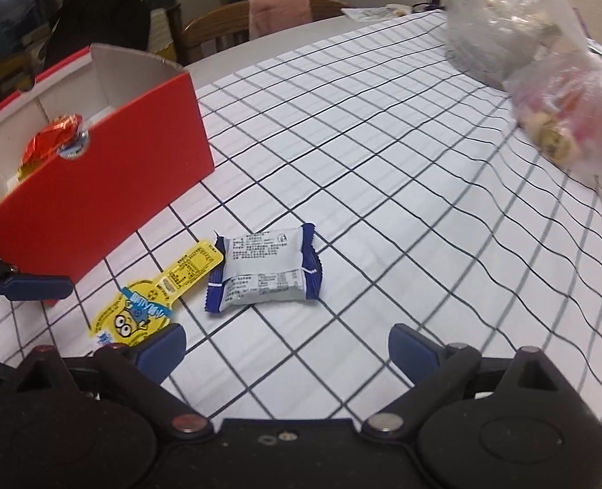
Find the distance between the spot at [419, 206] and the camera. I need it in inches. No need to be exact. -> 11 in
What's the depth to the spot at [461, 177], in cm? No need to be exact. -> 30 cm
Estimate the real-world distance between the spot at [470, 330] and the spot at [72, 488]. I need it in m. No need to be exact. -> 0.24 m
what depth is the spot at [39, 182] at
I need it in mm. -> 173 mm
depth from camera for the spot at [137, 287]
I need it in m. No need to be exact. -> 0.22 m
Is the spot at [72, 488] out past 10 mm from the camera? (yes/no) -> yes
